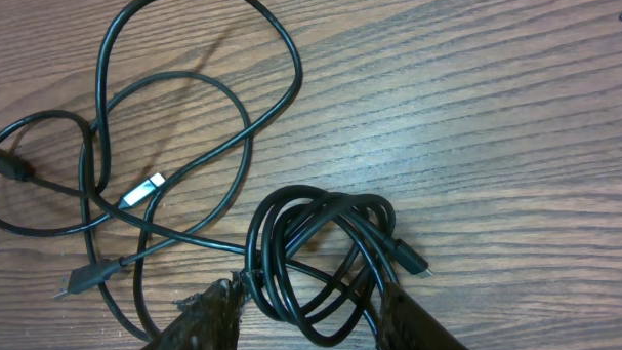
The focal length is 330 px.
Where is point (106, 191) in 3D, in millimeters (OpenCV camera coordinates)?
(-142, 11, 230)

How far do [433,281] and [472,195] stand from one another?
0.177 ft

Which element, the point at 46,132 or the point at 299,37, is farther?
the point at 46,132

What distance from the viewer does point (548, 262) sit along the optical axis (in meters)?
0.178

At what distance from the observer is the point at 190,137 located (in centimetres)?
22.3

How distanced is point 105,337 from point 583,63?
1.110 ft

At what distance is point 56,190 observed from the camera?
9.30 inches

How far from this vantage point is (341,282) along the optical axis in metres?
0.193

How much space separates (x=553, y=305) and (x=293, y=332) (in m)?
0.144

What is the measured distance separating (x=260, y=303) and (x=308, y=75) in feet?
0.457

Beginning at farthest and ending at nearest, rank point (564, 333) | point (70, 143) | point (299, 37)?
1. point (70, 143)
2. point (299, 37)
3. point (564, 333)

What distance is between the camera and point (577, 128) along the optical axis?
0.599 ft

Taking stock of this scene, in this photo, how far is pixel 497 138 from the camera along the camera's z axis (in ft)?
0.622

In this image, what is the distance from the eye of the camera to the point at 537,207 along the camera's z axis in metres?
0.182

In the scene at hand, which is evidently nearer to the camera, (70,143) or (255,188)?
(255,188)

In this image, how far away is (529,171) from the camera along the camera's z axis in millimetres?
184

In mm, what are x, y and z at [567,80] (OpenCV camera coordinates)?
(146, -54, 186)
